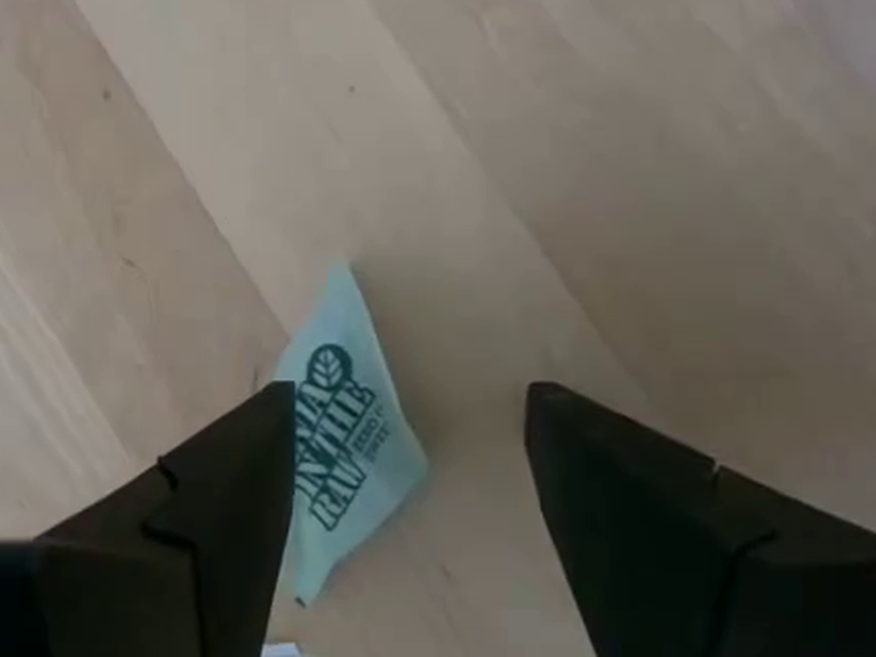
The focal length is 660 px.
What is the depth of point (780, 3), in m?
0.087
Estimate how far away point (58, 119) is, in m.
0.131
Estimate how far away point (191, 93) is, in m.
0.120
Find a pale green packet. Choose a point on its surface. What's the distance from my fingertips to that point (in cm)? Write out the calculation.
Where the fingertips would meet: pixel (409, 405), depth ≈ 10.9 cm
Pale green packet: pixel (359, 457), depth ≈ 11.3 cm
Forward = object depth − fingertip depth = 11.3 − 10.9 = 0.4 cm
Right of the fingertips ≈ -0.8 cm
Down from the fingertips ≈ 1.0 cm
Distance = √(forward² + right² + down²) = √(0.4² + (-0.8)² + 1.0²) = 1.3 cm
